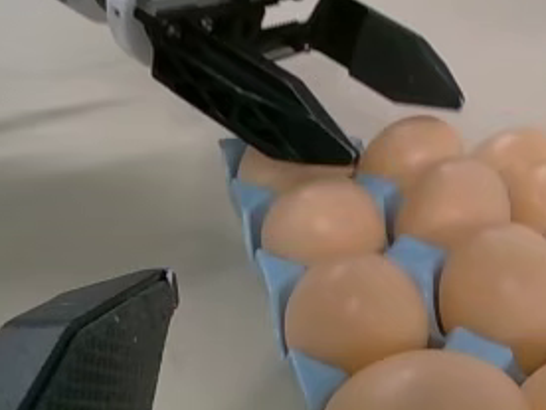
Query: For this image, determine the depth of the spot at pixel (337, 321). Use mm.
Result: 216 millimeters
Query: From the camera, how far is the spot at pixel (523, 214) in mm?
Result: 284 millimeters
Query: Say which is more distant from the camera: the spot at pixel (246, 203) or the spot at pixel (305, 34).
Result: the spot at pixel (305, 34)
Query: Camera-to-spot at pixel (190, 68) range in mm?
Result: 294 millimeters
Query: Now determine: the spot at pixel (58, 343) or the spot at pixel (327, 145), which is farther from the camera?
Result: the spot at pixel (327, 145)
